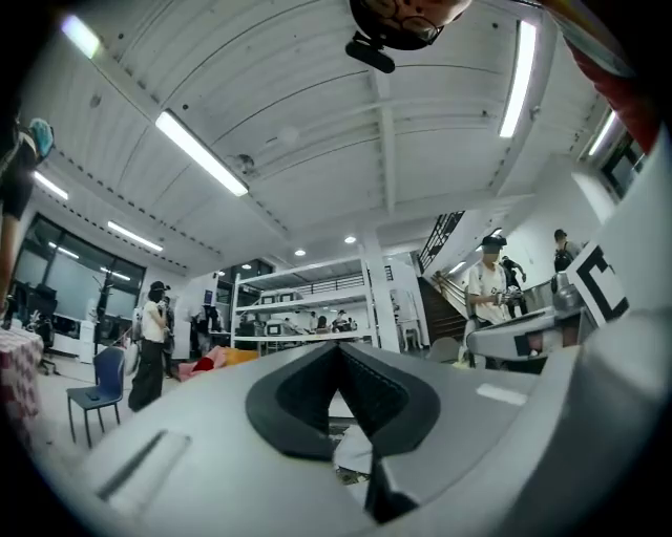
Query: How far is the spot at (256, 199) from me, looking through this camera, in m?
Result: 2.18 meters.
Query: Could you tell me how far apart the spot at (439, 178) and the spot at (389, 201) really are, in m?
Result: About 0.92 meters.
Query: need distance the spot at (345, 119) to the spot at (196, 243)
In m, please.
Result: Roughly 3.79 meters in a straight line.
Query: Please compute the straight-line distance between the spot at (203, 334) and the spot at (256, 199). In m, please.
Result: Looks like 4.62 meters.
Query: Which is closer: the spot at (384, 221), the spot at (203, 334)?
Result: Pretty sure it's the spot at (384, 221).
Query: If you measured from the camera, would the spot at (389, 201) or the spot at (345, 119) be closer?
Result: The spot at (345, 119) is the nearer one.
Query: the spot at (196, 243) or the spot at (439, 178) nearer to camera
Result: That's the spot at (439, 178).
